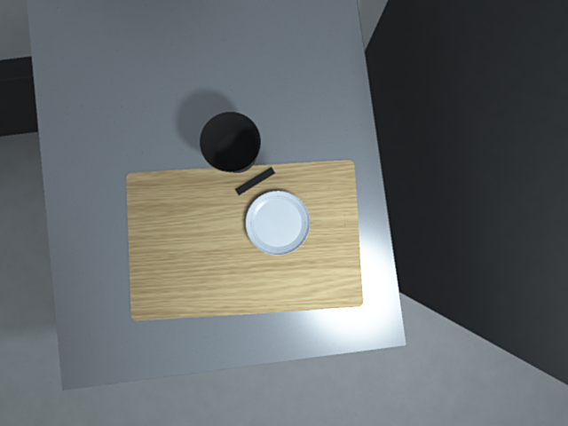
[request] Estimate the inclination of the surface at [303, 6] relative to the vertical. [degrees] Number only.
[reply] 90
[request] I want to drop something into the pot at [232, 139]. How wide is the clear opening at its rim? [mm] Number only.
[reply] 144
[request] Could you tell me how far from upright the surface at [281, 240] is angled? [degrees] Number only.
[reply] 90
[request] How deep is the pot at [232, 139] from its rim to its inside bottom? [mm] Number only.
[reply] 109
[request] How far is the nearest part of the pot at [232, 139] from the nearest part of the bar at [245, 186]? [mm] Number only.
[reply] 25
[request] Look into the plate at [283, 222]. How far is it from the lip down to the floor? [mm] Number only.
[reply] 15
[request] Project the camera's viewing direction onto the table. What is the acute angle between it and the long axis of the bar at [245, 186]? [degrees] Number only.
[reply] 58
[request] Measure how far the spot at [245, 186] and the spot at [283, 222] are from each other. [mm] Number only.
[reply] 141
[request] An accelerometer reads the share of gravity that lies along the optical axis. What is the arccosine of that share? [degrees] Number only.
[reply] 3
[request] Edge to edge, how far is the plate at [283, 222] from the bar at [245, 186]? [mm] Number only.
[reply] 37
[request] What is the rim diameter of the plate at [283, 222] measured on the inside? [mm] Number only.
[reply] 168
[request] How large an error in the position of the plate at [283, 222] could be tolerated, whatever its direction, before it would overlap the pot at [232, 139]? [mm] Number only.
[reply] 77
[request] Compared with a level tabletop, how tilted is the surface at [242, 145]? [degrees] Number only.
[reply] 0
